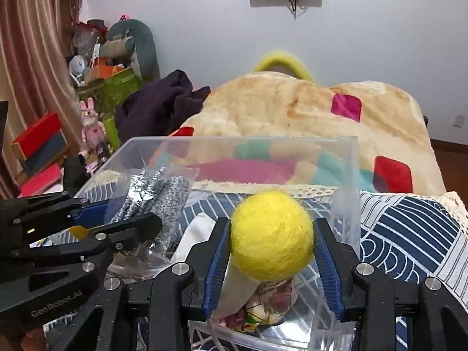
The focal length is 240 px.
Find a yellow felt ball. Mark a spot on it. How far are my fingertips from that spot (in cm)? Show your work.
Where the fingertips would meet: pixel (270, 233), depth: about 12.9 cm
Yellow felt ball: pixel (272, 232), depth: about 10.2 cm
Ahead = object depth - fingertip depth = 10.2 - 12.9 = -2.7 cm
Right of the fingertips: about 0.0 cm
Down from the fingertips: about -0.8 cm
Straight-line distance = sqrt(ahead^2 + right^2 + down^2) = sqrt((-2.7)^2 + 0.0^2 + (-0.8)^2) = 2.8 cm
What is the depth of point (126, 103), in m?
0.779
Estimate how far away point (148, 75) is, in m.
1.445
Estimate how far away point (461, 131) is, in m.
1.276
